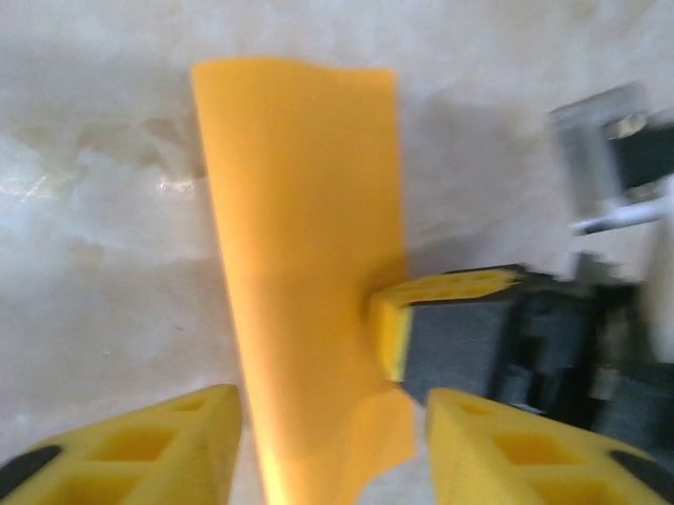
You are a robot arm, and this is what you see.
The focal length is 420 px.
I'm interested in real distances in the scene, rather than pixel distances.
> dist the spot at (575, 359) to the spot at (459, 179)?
Roughly 10.3 centimeters
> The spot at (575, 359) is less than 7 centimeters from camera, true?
No
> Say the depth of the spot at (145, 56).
Roughly 13.3 centimeters
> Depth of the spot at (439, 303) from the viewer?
Roughly 14.7 centimeters
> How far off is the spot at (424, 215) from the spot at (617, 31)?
Roughly 17.1 centimeters
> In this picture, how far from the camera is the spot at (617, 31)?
Roughly 23.9 centimeters
